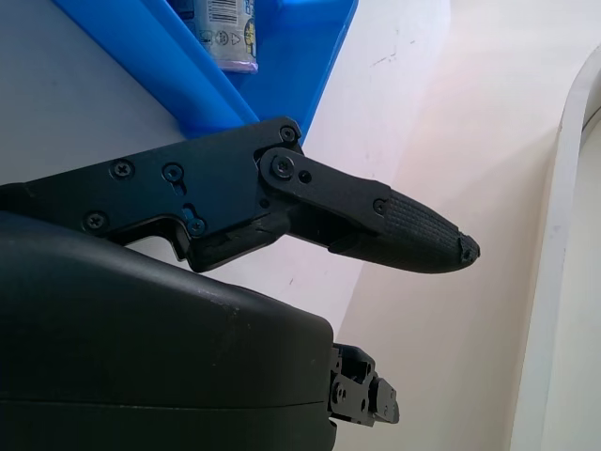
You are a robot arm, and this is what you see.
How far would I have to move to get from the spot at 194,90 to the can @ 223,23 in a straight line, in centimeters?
I get 4.9 cm.

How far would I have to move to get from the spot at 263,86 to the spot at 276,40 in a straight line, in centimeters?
I get 4.9 cm.

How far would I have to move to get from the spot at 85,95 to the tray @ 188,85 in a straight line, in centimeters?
I get 5.7 cm.

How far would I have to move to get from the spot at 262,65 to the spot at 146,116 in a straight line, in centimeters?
I get 11.1 cm.

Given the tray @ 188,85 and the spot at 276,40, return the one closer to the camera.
Should be the tray @ 188,85.

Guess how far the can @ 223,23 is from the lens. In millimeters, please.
That's 220 mm.

